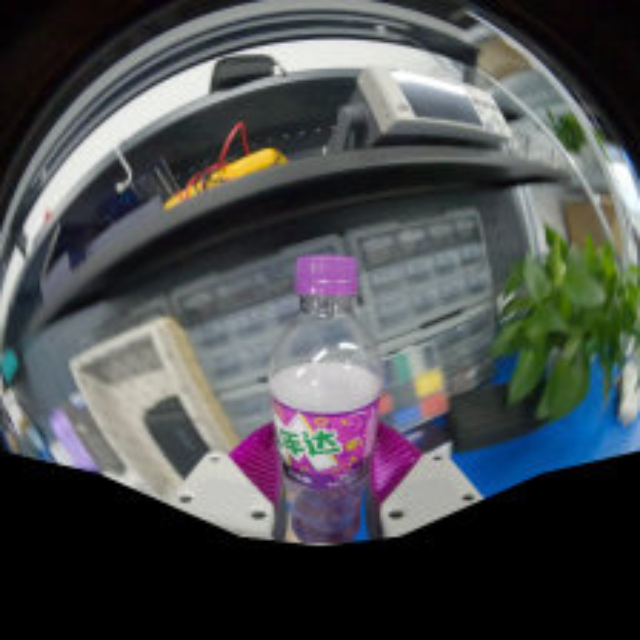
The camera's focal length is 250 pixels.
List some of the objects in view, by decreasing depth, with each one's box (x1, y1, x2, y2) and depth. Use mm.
white plastic basket: [71, 317, 237, 497]; 341 mm
black box: [446, 386, 546, 451]; 307 mm
yellow multimeter: [166, 149, 289, 211]; 239 mm

